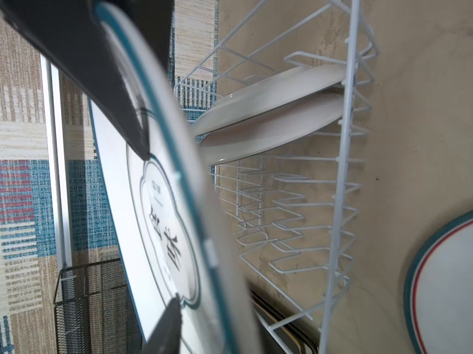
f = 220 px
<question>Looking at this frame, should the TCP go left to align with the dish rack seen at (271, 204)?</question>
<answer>no</answer>
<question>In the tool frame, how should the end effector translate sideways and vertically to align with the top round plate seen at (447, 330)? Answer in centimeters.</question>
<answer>To center the top round plate seen at (447, 330) on the tool axis, the gripper moves 19.3 centimeters right and 8.7 centimeters down.</answer>
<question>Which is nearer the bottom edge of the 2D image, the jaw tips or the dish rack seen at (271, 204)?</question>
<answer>The jaw tips are nearer the bottom of the 2D image than the dish rack seen at (271, 204).</answer>
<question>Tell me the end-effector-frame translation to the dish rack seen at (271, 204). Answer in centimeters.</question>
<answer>The fingertips will meet the dish rack seen at (271, 204) after a gripper-frame move of 11.8 centimeters right, 11.6 centimeters down and 27.6 centimeters forward.</answer>
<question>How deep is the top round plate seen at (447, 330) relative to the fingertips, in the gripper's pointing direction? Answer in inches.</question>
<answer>Still 1.7 inches.</answer>
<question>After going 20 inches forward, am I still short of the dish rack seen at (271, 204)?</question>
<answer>no</answer>
